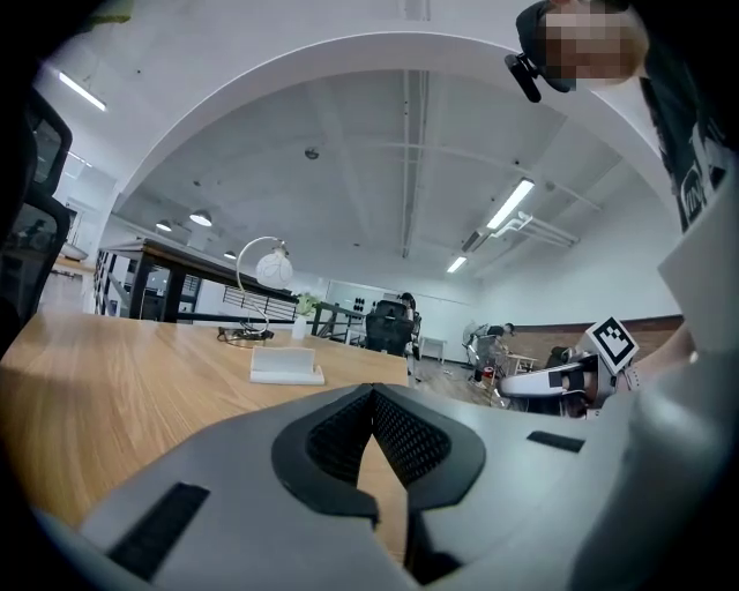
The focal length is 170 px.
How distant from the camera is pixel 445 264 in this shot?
571.3 cm

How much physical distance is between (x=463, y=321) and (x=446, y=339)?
891mm

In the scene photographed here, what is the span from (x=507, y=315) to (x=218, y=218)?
900.8 cm

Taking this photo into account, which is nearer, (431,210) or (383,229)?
(431,210)

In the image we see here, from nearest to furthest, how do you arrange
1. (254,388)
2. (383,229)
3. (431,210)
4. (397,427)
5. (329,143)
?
1. (397,427)
2. (254,388)
3. (329,143)
4. (431,210)
5. (383,229)

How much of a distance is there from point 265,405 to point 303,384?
13.0 centimetres

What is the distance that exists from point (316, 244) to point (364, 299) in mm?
2495

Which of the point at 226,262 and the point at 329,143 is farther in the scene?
the point at 226,262

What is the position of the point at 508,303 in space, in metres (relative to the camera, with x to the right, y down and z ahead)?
(3.973, 0.159, 4.156)

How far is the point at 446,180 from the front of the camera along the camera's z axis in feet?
8.336

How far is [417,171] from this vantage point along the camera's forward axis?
2472mm

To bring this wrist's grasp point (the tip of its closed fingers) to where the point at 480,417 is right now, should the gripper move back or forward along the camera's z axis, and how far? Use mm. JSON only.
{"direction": "back", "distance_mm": 52}

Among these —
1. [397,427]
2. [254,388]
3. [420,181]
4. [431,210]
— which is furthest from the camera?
[431,210]

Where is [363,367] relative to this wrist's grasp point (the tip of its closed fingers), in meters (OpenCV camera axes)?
(-0.031, 0.213, 0.516)

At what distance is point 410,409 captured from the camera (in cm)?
7.4

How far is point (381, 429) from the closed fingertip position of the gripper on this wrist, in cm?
3.4

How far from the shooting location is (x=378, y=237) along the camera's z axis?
4943 millimetres

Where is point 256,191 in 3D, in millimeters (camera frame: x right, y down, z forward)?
(-2682, -2548, 3315)

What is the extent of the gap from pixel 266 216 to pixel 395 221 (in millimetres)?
3617

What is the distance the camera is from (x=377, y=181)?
2.947 metres

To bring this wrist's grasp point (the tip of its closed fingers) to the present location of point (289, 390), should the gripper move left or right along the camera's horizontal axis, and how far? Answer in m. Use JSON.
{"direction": "left", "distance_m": 0.172}

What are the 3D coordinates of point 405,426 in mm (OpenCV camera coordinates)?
(17, 62, 70)

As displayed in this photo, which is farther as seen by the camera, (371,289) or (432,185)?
(371,289)

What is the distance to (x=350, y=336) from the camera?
8.819 ft

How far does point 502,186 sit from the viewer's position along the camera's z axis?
222.0cm

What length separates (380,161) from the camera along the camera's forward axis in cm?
246.7

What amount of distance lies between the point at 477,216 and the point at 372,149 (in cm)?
251.2
